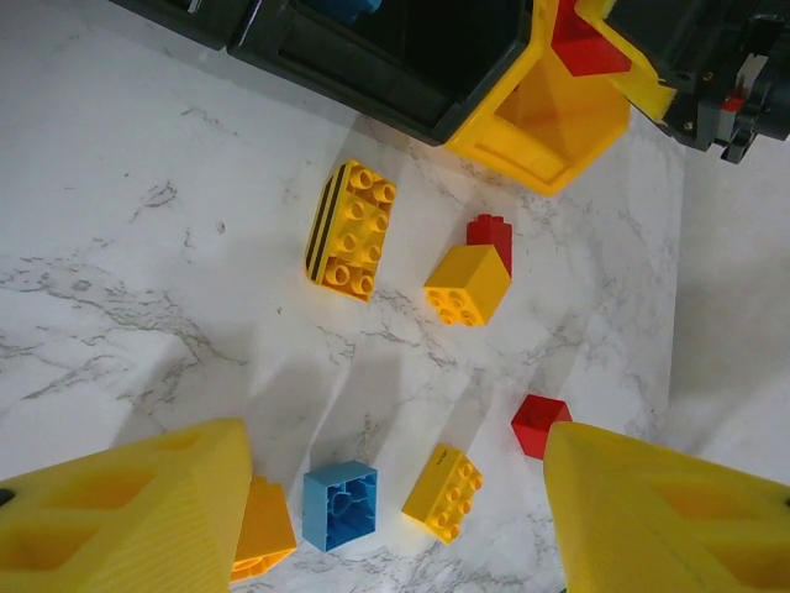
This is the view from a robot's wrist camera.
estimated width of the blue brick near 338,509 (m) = 0.037
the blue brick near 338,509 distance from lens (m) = 0.239
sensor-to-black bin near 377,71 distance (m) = 0.211
